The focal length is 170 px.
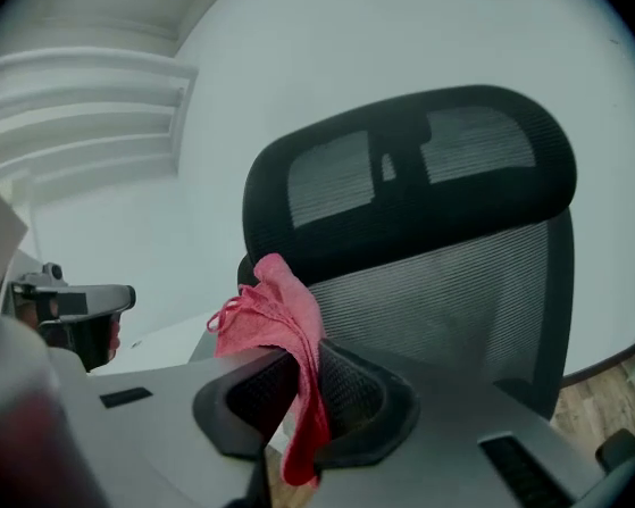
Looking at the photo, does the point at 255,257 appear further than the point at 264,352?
Yes

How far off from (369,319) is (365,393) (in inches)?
5.94

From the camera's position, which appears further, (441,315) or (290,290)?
(441,315)

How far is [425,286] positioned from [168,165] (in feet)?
4.72

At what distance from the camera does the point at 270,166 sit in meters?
0.14

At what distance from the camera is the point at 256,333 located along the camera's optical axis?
4.35 inches

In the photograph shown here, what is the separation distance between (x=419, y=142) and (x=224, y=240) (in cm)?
87.5

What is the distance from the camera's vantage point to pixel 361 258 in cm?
18.2

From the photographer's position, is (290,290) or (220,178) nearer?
(290,290)

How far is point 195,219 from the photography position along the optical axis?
2.903 ft

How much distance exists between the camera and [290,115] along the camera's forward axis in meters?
0.47

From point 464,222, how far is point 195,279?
1196mm

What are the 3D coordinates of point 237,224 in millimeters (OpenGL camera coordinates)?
(-354, 132, -717)

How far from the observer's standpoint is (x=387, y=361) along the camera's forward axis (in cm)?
6.7

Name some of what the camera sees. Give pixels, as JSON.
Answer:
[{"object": "mesh backrest", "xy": [450, 296]}]

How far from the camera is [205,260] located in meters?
0.95

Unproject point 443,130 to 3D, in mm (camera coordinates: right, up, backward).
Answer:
(124, 121, -125)

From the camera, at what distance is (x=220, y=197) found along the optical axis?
723 mm
